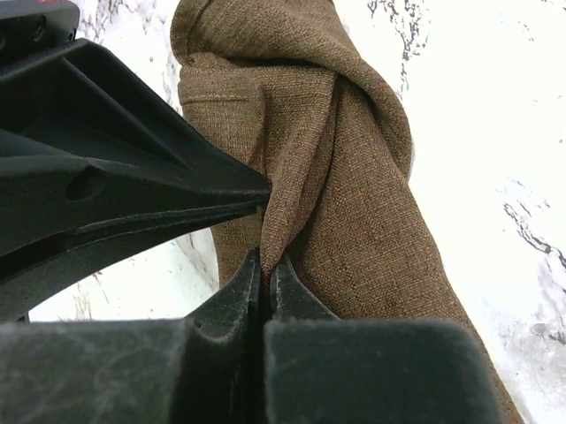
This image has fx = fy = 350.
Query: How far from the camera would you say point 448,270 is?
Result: Roughly 13.2 cm.
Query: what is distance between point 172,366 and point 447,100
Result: Close to 14.3 cm.
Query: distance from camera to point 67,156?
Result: The depth is 6.5 cm.
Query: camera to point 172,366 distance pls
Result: Around 3.4 cm.
